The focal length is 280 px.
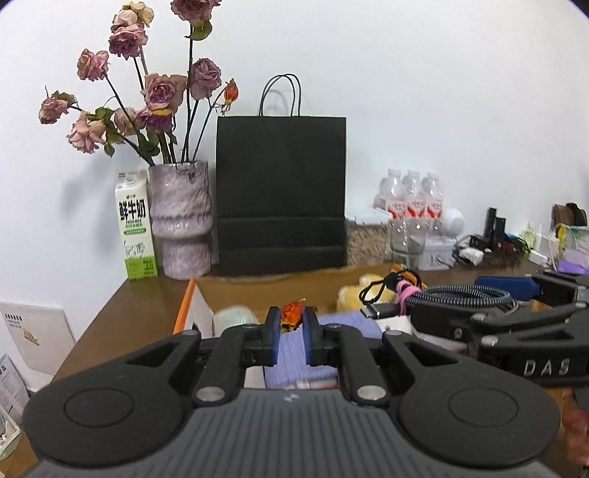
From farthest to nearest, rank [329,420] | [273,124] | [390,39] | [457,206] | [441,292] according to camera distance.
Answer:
1. [457,206]
2. [390,39]
3. [273,124]
4. [441,292]
5. [329,420]

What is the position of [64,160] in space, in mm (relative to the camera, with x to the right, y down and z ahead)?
(-610, -230, 523)

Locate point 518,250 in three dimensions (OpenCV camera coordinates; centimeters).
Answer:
(74.7, 1.5, 67.9)

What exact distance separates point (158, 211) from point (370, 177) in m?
0.500

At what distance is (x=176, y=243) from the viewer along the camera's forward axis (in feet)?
1.730

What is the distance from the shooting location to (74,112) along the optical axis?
0.492 meters

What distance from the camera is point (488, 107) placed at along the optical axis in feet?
2.059

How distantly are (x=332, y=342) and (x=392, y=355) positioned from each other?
0.024m

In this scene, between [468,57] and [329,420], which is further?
[468,57]

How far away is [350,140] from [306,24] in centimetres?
32.5

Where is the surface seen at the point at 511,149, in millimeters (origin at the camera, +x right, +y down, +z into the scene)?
(762, -336, 683)

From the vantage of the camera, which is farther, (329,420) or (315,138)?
(315,138)

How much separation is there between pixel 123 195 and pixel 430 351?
1.930 feet

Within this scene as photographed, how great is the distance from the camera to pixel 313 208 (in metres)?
0.541

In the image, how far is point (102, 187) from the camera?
0.567m

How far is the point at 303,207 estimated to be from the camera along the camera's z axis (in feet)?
1.769

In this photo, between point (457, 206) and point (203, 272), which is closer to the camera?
point (203, 272)

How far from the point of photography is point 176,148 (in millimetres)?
463

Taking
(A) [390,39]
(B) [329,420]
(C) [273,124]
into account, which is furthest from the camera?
(A) [390,39]

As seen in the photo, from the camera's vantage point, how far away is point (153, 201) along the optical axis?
0.495 meters

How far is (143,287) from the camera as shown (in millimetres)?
511

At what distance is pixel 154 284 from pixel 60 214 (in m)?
0.398

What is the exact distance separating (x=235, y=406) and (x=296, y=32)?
0.719 meters
